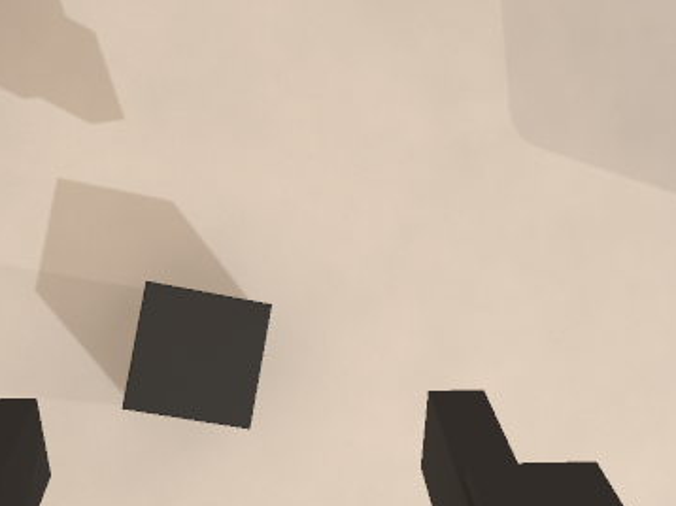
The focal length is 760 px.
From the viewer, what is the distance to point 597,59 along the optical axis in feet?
0.888

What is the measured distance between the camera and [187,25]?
0.239m

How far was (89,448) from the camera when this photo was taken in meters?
0.218

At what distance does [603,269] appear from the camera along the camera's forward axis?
0.862ft

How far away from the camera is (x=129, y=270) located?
226 mm

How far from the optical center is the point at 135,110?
232mm

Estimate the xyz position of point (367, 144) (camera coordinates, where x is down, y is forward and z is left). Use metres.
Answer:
(-0.034, 0.248, -0.009)

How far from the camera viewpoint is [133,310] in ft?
0.739

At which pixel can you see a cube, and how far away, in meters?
(197,355), 0.195 meters

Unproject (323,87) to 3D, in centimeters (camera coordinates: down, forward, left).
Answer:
(-5.2, 24.7, 0.5)

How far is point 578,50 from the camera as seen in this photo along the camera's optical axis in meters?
0.269
